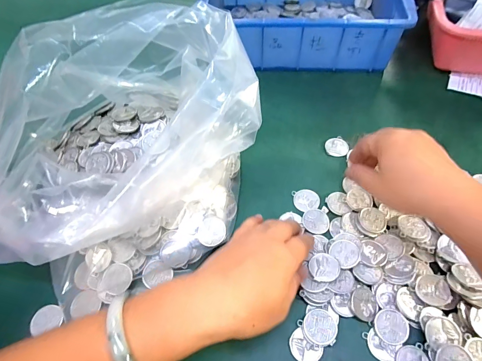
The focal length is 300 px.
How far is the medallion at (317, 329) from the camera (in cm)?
27.5
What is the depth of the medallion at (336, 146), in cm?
39.4
